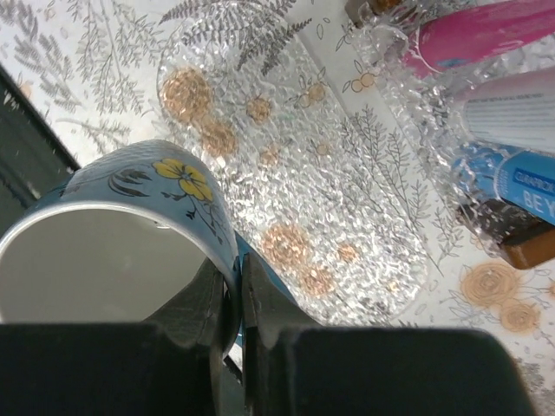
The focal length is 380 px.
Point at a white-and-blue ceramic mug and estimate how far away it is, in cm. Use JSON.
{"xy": [111, 243], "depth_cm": 17.4}
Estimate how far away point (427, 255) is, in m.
0.305
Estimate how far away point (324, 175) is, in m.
0.295
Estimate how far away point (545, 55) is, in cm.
24.8
